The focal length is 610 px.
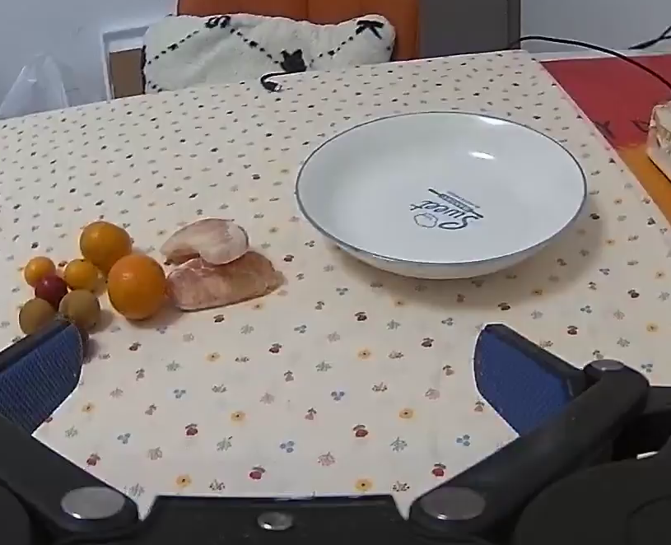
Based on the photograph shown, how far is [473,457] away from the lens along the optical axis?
11.42 inches

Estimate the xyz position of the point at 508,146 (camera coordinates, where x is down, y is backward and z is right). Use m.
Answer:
(-0.097, -0.469, 0.139)

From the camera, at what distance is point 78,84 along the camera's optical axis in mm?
1686

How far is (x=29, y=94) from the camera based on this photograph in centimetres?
157.6

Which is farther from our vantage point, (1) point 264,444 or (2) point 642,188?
(2) point 642,188

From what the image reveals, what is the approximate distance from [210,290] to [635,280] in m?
0.28

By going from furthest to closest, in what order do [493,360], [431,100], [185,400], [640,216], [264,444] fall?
[431,100]
[640,216]
[185,400]
[264,444]
[493,360]

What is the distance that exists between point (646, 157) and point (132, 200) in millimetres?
454

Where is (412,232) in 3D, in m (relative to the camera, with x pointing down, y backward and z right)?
(-0.027, -0.428, 0.054)

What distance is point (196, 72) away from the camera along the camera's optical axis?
100.4 centimetres

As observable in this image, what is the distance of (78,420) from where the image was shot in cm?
32.1

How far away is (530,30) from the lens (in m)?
1.77

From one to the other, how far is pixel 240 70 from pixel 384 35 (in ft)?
0.83

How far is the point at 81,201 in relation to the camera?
511 mm

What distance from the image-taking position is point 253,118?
61.5 cm

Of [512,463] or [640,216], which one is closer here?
[512,463]

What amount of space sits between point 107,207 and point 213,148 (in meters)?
0.12

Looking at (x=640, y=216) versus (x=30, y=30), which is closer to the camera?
(x=640, y=216)

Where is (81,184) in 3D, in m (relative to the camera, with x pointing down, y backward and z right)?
(-0.078, -0.537, -0.238)

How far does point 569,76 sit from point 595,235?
30.4cm

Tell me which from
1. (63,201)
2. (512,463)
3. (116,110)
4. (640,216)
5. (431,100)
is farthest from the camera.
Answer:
(116,110)

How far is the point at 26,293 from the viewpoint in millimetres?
412

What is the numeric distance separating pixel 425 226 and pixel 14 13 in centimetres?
183.1
